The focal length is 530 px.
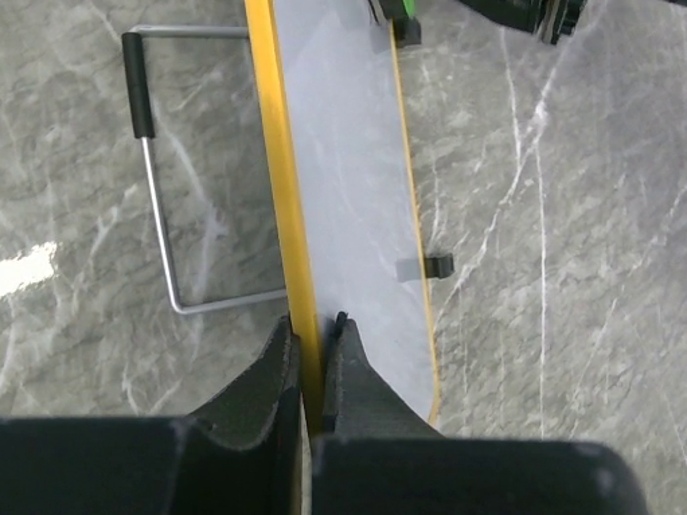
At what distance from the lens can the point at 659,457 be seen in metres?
0.462

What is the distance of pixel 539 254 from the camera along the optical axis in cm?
40.0

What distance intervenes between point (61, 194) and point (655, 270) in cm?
46.3

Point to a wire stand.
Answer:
(139, 89)

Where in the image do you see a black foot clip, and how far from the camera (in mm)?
(442, 265), 351 mm

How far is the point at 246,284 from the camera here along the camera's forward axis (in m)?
0.301

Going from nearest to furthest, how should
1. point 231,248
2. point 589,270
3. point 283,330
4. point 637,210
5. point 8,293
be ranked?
1. point 283,330
2. point 8,293
3. point 231,248
4. point 589,270
5. point 637,210

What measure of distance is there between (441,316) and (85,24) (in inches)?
10.62

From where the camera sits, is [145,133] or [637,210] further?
[637,210]

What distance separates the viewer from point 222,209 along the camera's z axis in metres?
0.295

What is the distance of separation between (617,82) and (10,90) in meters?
0.439

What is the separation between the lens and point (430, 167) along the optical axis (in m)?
0.357

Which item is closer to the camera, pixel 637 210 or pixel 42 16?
pixel 42 16

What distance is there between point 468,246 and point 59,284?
255 millimetres

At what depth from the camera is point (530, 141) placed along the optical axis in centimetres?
39.6

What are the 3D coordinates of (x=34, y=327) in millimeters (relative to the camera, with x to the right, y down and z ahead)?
(-151, 34, 255)

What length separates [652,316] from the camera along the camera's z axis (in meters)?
0.459

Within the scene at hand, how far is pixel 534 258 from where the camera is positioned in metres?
0.397

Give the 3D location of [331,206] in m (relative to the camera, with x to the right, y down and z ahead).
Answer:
(-0.004, -0.015, 0.159)
